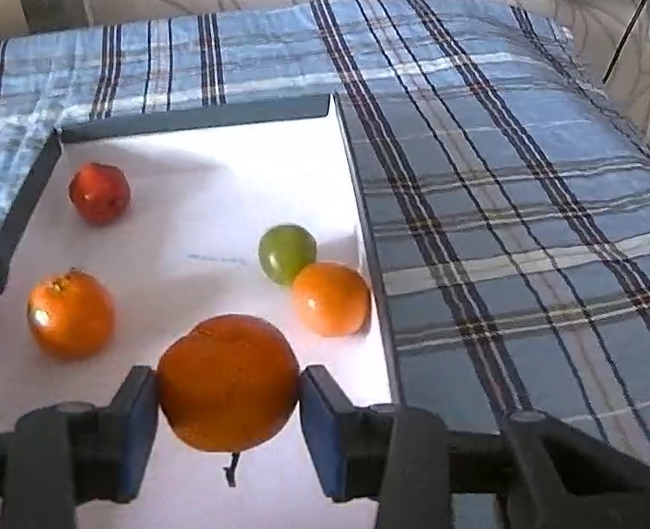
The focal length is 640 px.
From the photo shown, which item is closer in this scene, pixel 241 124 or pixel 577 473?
pixel 577 473

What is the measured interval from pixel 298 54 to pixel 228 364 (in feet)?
1.346

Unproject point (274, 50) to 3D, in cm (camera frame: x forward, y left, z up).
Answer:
(50.3, 3.8, 17.4)

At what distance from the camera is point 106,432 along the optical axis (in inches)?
3.65

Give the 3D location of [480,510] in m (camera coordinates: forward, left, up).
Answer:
(0.194, -0.052, -0.079)

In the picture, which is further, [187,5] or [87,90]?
[187,5]

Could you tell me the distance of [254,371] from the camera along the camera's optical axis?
5.28 inches

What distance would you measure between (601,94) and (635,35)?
35.4cm

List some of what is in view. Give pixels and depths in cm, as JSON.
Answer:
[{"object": "tray", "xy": [215, 157], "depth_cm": 37.3}, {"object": "orange", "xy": [228, 381], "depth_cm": 13.2}, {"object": "small green fruit", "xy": [284, 253], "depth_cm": 28.9}, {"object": "red fruit", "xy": [100, 194], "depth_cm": 33.1}]

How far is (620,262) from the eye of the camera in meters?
0.300

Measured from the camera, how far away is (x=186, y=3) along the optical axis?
0.667m

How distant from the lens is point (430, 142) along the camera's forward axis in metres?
0.393

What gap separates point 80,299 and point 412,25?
0.377m

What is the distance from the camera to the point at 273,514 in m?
0.214

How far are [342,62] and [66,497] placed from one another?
455 millimetres

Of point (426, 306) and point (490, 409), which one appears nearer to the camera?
point (490, 409)

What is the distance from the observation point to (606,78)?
2.579 feet

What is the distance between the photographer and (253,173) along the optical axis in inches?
14.47
